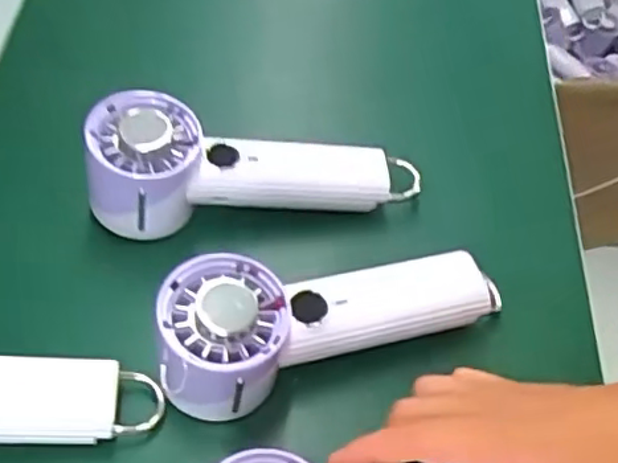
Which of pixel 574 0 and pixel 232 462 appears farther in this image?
pixel 574 0

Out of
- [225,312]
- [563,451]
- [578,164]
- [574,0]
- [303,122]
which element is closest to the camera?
[563,451]

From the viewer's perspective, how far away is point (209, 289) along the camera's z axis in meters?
0.357

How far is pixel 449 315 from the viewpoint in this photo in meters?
0.399

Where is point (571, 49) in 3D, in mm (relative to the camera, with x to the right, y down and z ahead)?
(448, -312, 1282)

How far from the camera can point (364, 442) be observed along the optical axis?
349 mm

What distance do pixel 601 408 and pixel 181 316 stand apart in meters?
0.193

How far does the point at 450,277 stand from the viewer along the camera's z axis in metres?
0.411

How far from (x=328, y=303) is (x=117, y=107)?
16.5 centimetres

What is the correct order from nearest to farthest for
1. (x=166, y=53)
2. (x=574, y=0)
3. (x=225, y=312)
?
1. (x=225, y=312)
2. (x=166, y=53)
3. (x=574, y=0)

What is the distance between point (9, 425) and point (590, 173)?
911mm

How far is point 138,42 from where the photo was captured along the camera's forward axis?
0.683 metres

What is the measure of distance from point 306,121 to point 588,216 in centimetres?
63.6

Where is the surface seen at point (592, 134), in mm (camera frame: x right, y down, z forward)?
(389, -134, 1030)

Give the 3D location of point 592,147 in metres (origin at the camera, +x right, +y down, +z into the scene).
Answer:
(0.394, -0.117, 1.042)

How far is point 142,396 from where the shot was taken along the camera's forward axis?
1.306ft

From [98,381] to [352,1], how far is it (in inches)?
18.30

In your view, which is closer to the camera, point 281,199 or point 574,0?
point 281,199

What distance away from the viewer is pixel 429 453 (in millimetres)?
338

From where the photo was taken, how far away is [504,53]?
31.04 inches

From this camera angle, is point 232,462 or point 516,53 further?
point 516,53

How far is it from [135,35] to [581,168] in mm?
672

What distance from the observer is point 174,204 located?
0.423m
